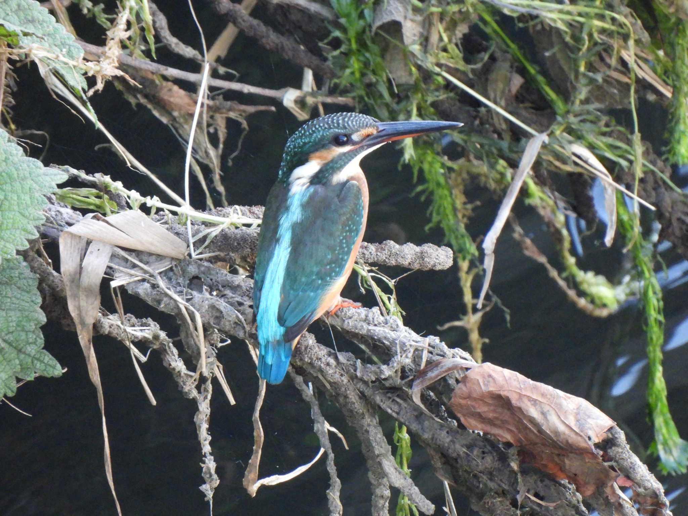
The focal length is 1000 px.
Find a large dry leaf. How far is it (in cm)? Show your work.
Pixel: (537, 425)
Endpoints: (463, 378), (617, 473)
Apparent size = √((617 - 463)² + (473 - 378)²) = 181 px
Actual size ≈ 6.9 cm
Distance from the camera = focal length · actual size / apparent size = 1000 · 6.9 / 181 = 38.1 cm
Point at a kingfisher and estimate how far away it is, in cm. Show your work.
Pixel: (315, 228)
Endpoints: (259, 375), (358, 115)
Apparent size = √((358 - 259)² + (375 - 115)²) = 278 px
Actual size ≈ 13.2 cm
Distance from the camera = focal length · actual size / apparent size = 1000 · 13.2 / 278 = 47.5 cm
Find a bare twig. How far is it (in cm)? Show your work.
Pixel: (212, 80)
Endpoints: (78, 43), (353, 105)
Apparent size = √((353 - 78)² + (105 - 43)²) = 282 px
Actual size ≈ 14.2 cm
Distance from the camera = focal length · actual size / apparent size = 1000 · 14.2 / 282 = 50.4 cm
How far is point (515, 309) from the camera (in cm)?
63.3
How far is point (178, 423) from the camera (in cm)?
56.5
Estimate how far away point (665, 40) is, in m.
0.524
